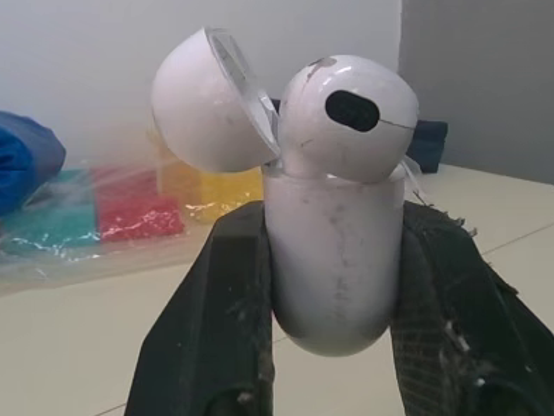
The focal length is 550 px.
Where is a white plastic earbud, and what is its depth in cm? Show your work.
Location: (347, 121)
Opposite edges: (280, 112), (415, 124)
Size in pixels = sqrt((415 - 280)^2 + (124 - 112)^2) = 136 px
True size: about 1.8 cm
Distance from the camera = focal length * true size / size in pixels = 550 * 1.8 / 136 = 7.3 cm
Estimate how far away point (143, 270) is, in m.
0.38
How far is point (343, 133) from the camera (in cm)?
7.0
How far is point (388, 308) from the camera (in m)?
0.08
